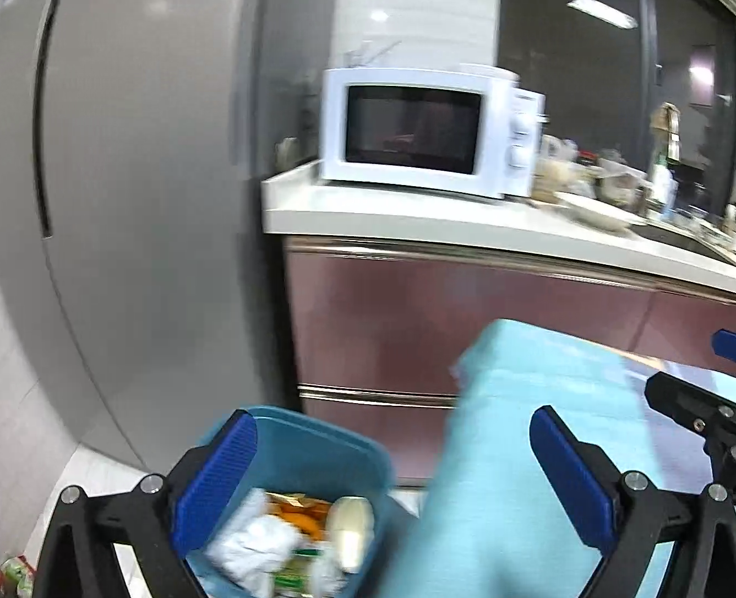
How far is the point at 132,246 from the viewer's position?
455mm

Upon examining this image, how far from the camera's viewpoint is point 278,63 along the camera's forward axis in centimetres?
46.7

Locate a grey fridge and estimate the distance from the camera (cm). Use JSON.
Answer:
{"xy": [142, 208], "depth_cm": 42.5}

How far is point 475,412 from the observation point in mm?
271

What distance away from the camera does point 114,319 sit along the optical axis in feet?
1.74

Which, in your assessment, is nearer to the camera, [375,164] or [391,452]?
[375,164]

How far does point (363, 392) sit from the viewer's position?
0.68 metres

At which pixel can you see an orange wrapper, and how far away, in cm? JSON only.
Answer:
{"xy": [301, 507], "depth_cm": 35.5}

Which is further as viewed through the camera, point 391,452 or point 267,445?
point 391,452

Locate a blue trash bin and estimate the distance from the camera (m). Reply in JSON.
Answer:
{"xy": [301, 445], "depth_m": 0.330}

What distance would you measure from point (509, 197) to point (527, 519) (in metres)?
0.70

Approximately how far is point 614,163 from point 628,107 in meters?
0.39

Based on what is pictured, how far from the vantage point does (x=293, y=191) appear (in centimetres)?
59.7

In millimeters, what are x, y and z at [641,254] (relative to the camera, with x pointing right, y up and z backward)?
(505, 91, -477)

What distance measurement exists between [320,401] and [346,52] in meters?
0.97

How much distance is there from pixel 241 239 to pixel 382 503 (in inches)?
15.43

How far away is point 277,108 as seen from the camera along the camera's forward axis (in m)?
0.51

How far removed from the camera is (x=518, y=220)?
0.54 meters

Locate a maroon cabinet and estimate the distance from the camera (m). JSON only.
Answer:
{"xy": [472, 295], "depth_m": 0.551}

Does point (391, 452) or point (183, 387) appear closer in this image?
point (183, 387)

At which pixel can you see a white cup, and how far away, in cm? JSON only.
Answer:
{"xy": [351, 527], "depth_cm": 29.9}

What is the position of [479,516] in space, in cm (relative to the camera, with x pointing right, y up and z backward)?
(7.2, -14.4, -18.2)

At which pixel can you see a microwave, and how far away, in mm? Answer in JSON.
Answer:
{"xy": [423, 131], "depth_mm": 596}
